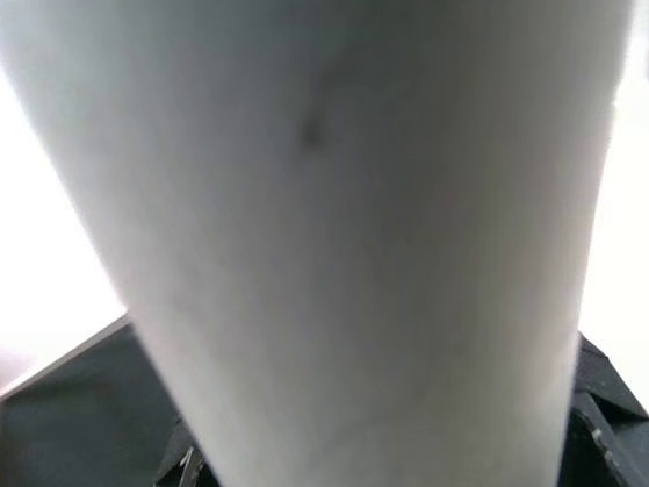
(1) Roughly how far is the leg near [345, 223] from the spot at [311, 174] in the actual scene? Answer in cm. Number only.
Solution: 0.6
(2) What's the spatial distance between the spot at [416, 112] and the spot at [367, 164]? Answer in cm. Number only.
Solution: 0.7
(3) distance from camera to the leg near [345, 223]? Answer in cm. Number only.
Solution: 4.7
(4) Find the distance between the spot at [468, 180] and the camera. Answer in cm. Number only.
Solution: 4.6
